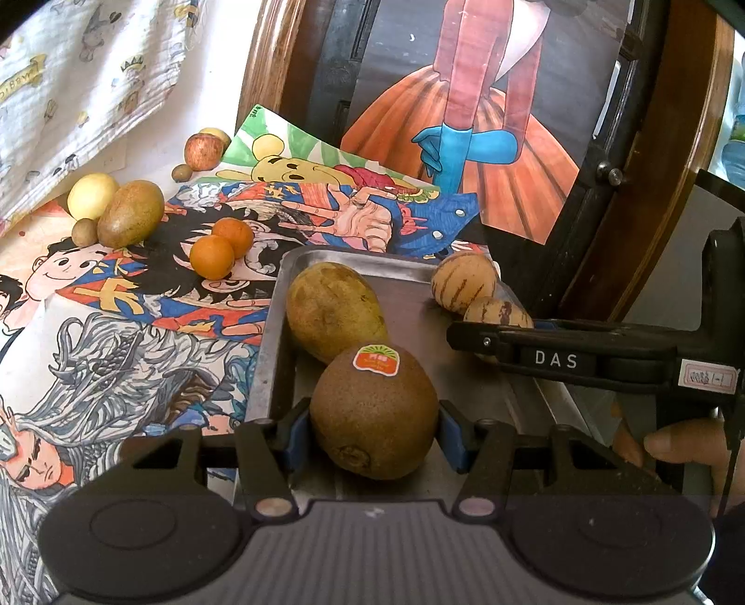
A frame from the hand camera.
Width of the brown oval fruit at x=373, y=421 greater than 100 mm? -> No.
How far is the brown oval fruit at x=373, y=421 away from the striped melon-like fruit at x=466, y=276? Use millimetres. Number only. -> 164
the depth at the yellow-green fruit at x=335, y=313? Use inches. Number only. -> 7.0
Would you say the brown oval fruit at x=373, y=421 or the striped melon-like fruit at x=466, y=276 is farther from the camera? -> striped melon-like fruit
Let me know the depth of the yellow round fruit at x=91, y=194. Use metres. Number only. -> 0.233
